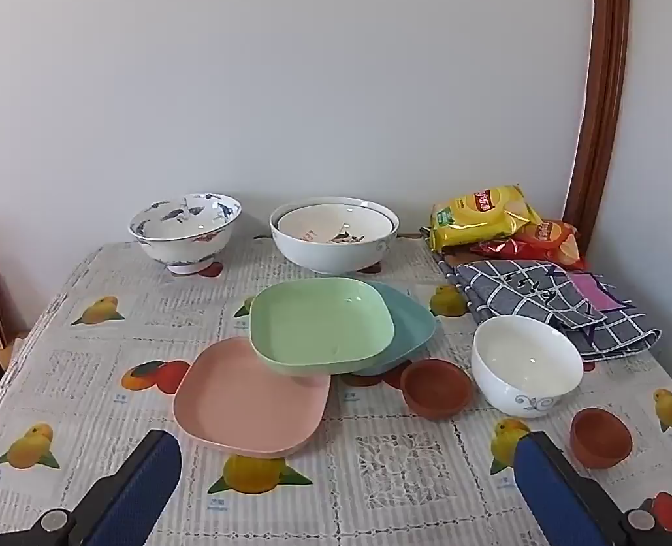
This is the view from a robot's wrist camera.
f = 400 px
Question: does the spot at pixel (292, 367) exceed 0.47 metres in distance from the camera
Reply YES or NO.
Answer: NO

